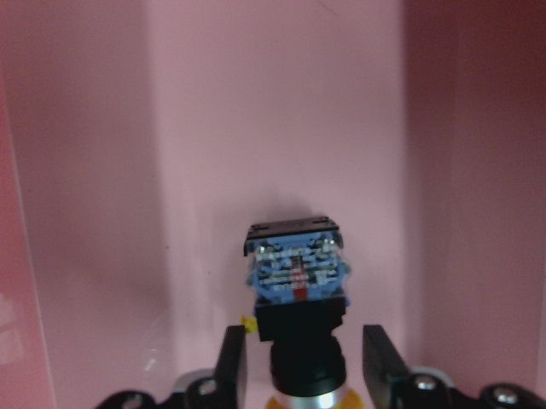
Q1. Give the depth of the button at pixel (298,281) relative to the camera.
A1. around 5 in

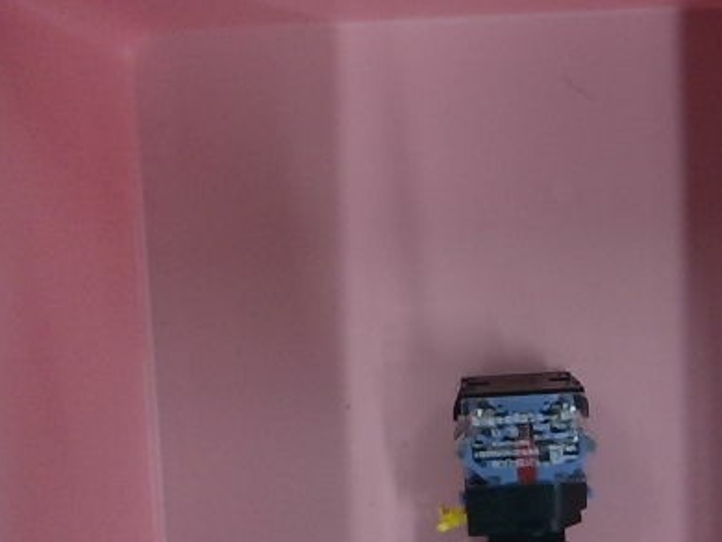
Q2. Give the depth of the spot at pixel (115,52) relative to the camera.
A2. around 9 in

